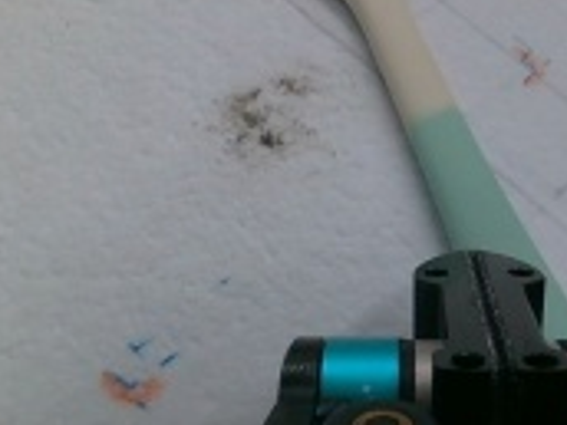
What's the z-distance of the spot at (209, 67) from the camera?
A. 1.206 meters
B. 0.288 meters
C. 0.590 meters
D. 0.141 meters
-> D
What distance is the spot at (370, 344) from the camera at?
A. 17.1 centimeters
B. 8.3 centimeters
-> B
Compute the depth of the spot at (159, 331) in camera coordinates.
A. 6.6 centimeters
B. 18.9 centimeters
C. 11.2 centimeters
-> C
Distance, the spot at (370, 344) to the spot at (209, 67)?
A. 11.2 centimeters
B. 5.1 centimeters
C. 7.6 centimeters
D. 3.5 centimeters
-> C
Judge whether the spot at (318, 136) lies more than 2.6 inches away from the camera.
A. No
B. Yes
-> B
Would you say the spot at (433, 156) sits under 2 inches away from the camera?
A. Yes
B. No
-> B
